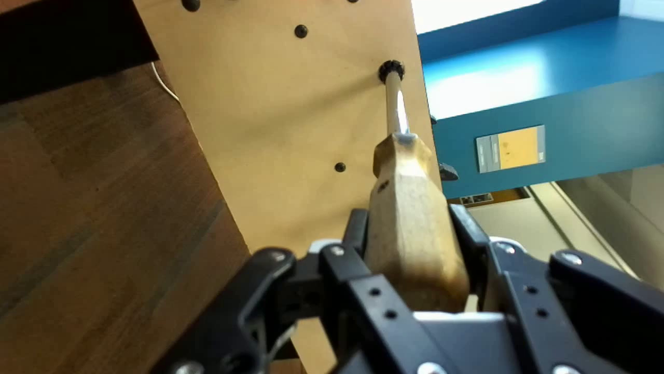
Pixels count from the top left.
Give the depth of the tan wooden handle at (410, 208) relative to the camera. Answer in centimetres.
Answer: 14.9 centimeters.
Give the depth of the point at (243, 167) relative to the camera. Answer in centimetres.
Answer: 51.5 centimeters.
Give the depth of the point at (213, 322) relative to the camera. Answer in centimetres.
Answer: 9.1 centimeters.
